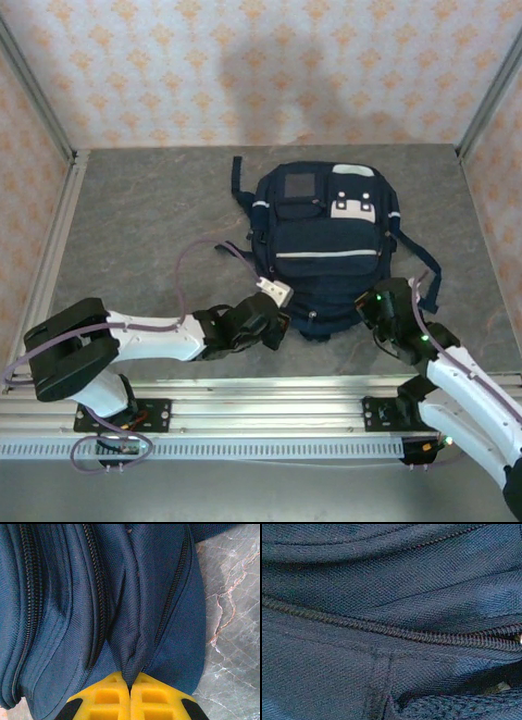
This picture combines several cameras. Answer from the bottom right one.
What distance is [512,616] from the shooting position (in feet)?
0.353

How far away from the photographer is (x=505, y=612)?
0.107 m

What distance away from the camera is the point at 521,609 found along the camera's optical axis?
0.107m

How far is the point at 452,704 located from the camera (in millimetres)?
106

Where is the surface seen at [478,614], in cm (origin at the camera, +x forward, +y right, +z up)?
(10.7, 3.1, 0.3)

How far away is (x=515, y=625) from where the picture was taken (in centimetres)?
10.8

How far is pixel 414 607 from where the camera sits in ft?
0.344

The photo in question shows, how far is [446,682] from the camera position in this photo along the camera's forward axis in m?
0.111

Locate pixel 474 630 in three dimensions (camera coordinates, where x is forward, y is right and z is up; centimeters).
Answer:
(10.8, 3.1, -0.3)

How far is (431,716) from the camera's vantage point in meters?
0.103

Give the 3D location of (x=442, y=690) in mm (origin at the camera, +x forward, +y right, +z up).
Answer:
(113, 20, -27)

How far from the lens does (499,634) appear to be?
10.8 cm
